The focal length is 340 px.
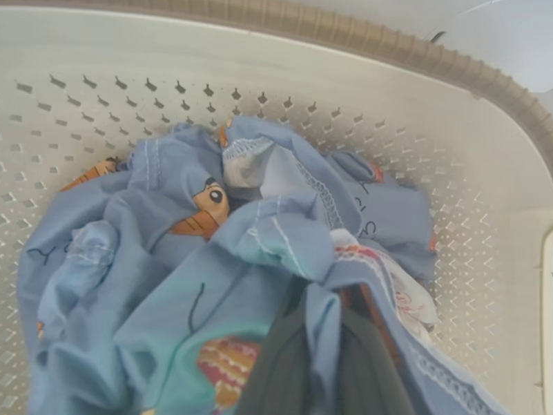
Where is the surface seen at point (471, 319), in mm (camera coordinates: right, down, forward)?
(120, 70, 198)

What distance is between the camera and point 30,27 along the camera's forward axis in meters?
0.129

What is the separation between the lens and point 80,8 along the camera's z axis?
4.87 inches

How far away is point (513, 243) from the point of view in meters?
0.169

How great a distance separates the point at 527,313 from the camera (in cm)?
16.4

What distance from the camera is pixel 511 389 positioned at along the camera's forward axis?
6.71 inches

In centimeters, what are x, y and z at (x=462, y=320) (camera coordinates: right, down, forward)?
(11.7, 7.3, 20.4)

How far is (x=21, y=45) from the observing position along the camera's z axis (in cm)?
13.6

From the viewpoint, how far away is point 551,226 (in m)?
0.150

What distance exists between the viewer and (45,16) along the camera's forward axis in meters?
0.125

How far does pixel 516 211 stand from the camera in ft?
0.541
